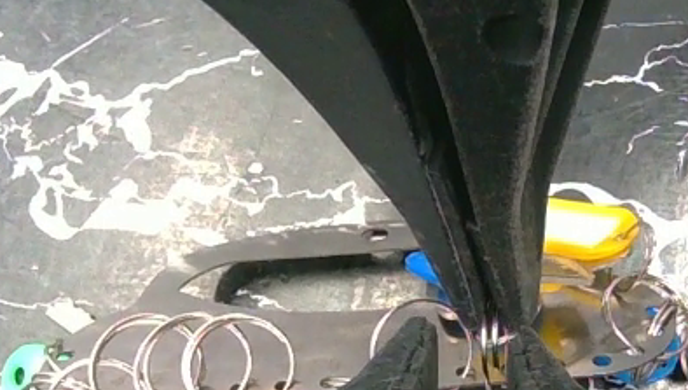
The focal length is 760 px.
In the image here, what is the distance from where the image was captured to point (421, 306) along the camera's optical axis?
0.189 metres

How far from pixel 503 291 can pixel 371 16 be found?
0.215ft

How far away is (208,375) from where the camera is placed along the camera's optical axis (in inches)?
7.45

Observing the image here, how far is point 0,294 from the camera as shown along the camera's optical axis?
25.7 cm

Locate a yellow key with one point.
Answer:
(589,229)

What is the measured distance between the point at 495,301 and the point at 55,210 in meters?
0.169

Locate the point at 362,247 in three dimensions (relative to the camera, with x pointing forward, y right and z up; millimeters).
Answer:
(231, 6, -16)

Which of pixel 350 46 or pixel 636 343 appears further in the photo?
pixel 636 343

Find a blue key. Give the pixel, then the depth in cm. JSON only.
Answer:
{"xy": [653, 364], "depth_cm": 17.8}

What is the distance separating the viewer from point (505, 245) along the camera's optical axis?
0.423 feet

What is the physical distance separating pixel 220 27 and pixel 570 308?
0.161 metres

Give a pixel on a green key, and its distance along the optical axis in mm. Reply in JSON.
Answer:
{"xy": [25, 378], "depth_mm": 240}

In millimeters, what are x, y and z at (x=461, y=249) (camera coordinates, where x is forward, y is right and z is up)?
(133, 21, -10)

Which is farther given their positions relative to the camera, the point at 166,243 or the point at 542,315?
the point at 166,243

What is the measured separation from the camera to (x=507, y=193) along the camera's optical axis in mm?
117

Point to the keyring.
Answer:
(278, 347)

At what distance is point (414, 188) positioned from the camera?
0.123 m

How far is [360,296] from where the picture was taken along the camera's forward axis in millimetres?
230

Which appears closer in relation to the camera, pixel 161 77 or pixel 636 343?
pixel 636 343

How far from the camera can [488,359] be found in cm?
16.7

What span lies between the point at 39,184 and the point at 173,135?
46 mm
